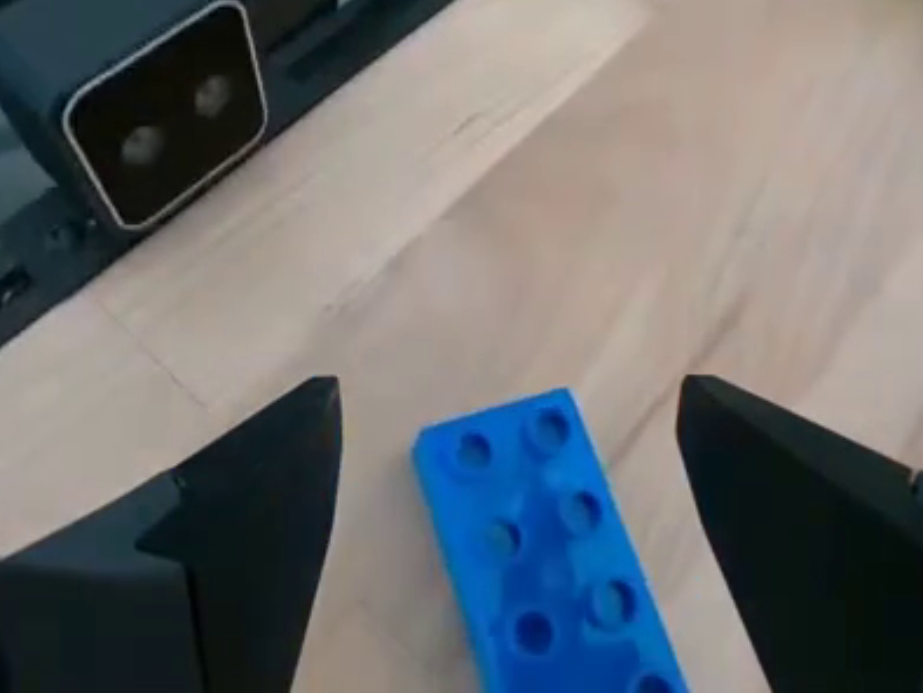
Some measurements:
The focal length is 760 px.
Measured sideways from the fingers, the position of the blue studded block located at 549,544 is 10 mm to the right.
In gripper coordinates, the vertical delta from the gripper's pointing axis to the blue studded block located at 549,544 is 37 mm down.
The blue studded block located at 549,544 lies ahead of the gripper tips, along the gripper axis, by 15 mm.
